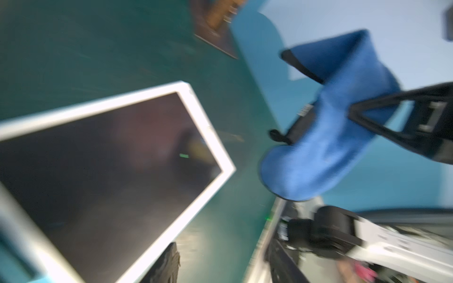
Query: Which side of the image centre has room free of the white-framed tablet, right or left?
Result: Right
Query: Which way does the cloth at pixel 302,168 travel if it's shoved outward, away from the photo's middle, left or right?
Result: Right
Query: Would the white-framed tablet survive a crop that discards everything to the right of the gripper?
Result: Yes
